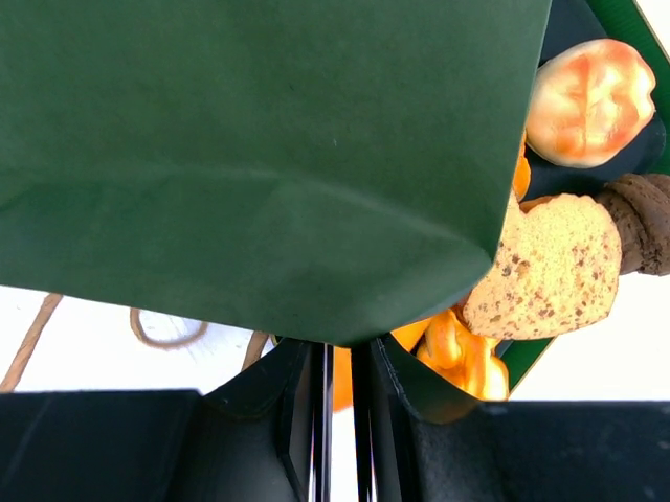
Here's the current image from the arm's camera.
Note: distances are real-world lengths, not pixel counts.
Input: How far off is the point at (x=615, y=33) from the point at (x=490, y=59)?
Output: They're about 23.7 centimetres apart.
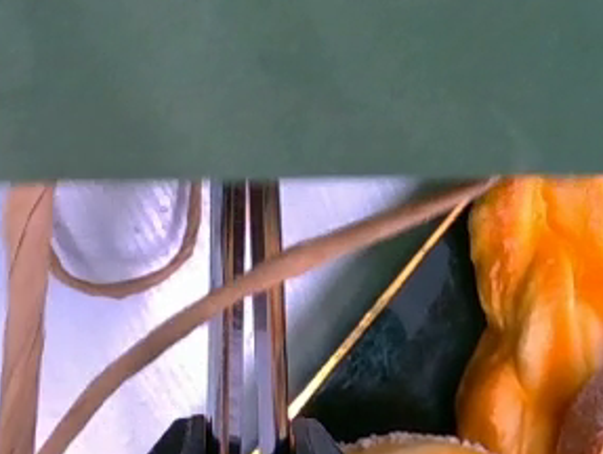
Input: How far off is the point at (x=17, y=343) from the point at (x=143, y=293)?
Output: They're about 3.5 centimetres apart.
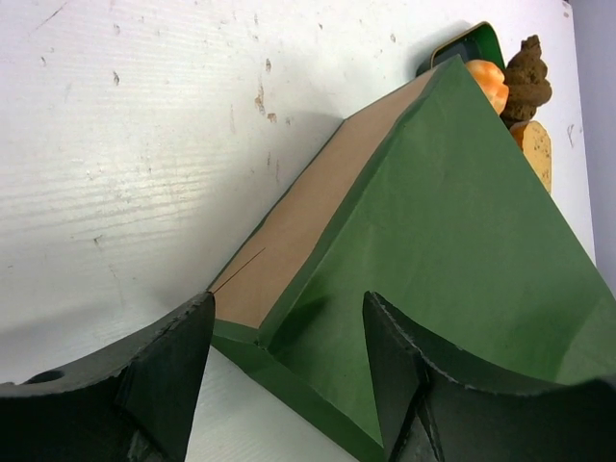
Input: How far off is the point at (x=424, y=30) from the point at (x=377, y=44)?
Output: They're about 9.1 centimetres apart.
